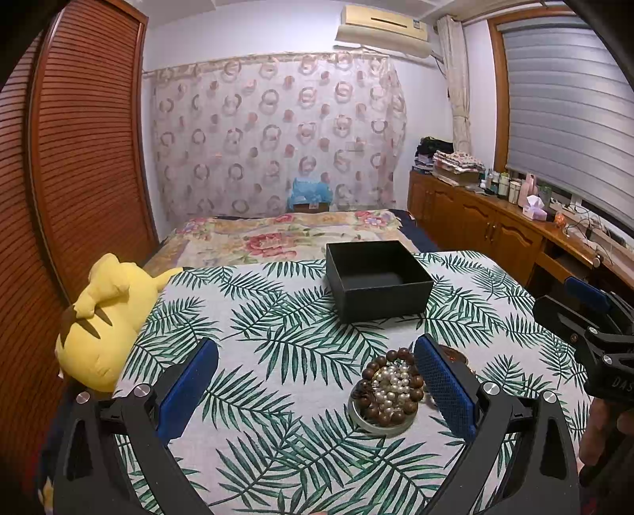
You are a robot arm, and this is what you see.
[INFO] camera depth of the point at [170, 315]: 0.32 m.
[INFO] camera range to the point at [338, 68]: 1.58 m.
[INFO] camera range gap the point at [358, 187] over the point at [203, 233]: 0.87 m.
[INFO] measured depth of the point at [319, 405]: 0.22 m.
